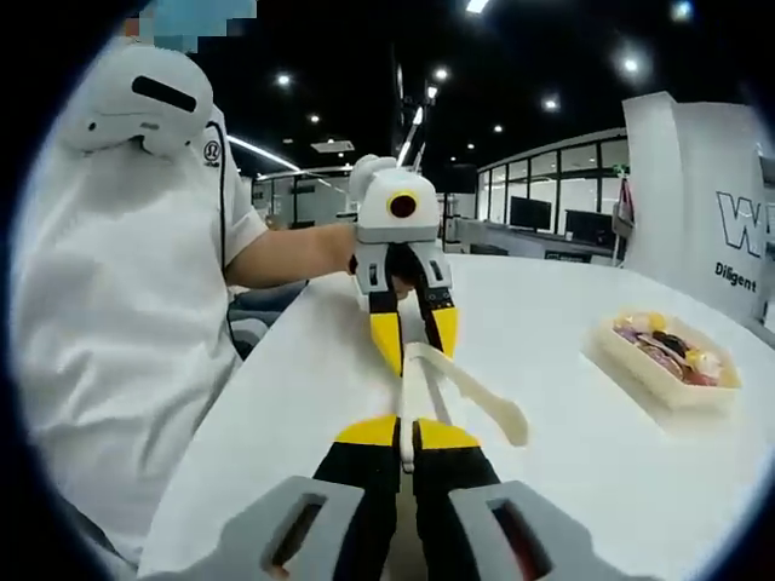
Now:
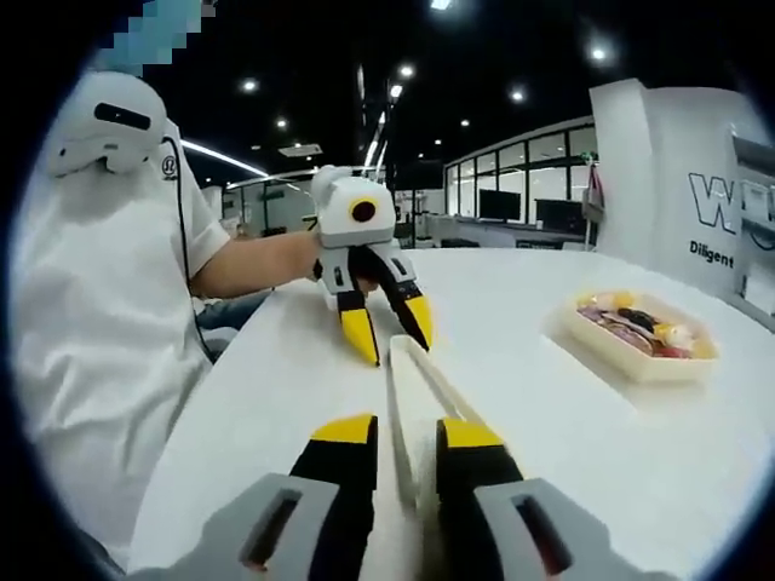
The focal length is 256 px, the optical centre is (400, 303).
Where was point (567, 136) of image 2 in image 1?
[599, 147]
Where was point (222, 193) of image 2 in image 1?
[252, 183]
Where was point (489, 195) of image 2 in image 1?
[520, 202]
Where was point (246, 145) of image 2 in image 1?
[278, 138]
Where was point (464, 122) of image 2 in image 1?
[497, 128]
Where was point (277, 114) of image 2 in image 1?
[311, 109]
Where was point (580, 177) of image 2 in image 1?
[611, 190]
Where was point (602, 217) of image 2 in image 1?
[631, 232]
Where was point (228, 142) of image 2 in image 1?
[260, 133]
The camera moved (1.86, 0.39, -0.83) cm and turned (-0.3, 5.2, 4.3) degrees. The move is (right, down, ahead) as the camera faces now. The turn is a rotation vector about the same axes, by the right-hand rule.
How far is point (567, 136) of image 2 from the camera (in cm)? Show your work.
In image 1: (599, 147)
Lens distortion: too large to triangulate
Depth by eye: about 234.5 cm
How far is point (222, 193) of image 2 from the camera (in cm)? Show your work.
In image 1: (252, 183)
Lens distortion: too large to triangulate
Depth by eye: about 398.4 cm
